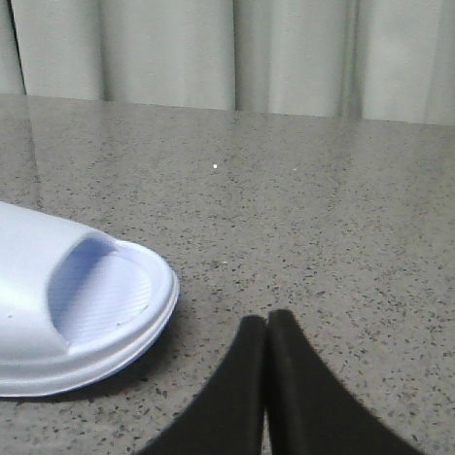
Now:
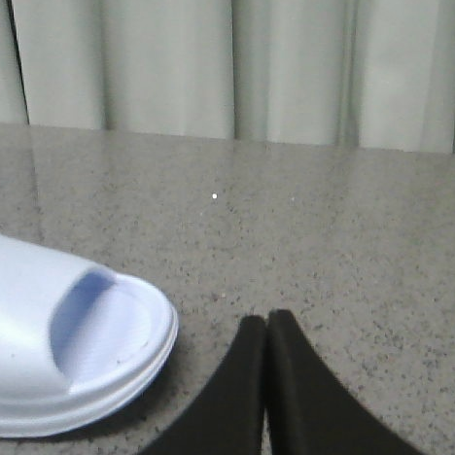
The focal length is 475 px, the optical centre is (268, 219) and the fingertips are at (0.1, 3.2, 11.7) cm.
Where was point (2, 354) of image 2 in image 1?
out of view
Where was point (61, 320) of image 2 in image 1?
[59, 283]
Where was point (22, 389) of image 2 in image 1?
[20, 350]
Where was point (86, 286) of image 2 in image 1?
[84, 251]
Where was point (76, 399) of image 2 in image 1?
[75, 360]
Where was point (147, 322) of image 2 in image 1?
[147, 287]
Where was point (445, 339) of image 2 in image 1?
[449, 306]
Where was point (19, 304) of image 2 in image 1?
[16, 268]
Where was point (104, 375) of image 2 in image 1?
[104, 337]
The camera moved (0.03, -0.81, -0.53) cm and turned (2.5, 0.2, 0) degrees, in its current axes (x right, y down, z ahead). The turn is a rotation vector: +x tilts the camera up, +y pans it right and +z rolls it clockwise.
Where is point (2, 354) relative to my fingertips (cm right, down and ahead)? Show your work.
Same point in image 1: out of view, so can't triangulate
Depth by eye ≈ 18.3 cm
Right of the camera ≈ -10.1 cm
Down from the camera ≈ 5.1 cm
From the fingertips = (right, down, depth) − fingertips = (-10.1, 5.1, 18.3) − (0.1, 3.2, 11.7) = (-10.2, 1.9, 6.6) cm
Between the fingers? no
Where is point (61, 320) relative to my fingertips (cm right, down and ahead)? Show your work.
Same point in image 1: (59, 283)
Lens distortion: small
With the camera's turn undone = (59, 283) rotated by (-2.5, -0.2, 0) degrees = (56, 304)
Disparity in y = 304 − 320 = -16 px
Pixels from centre = 304 − 219 = 85 px
Depth = (focal length × move down − pixels from centre × move ahead) ÷ disparity = (475 × (-0.81) − 85 × (-0.53)) ÷ (-16) = (-384.75 − (-45.05)) ÷ (-16) = -339.7 ÷ (-16) = 21.2 cm
Right of the camera = (x − centre x) × depth ÷ focal length = (61 − 268) × 21.2 ÷ 475 = -9.2 cm
Down from the camera = (y − centre y) × depth ÷ focal length = (320 − 219) × 21.2 ÷ 475 = 4.5 cm
From the fingertips = (right, down, depth) − fingertips = (-9.2, 4.5, 21.2) − (0.1, 3.2, 11.7) = (-9.3, 1.3, 9.5) cm
Between the fingers? no
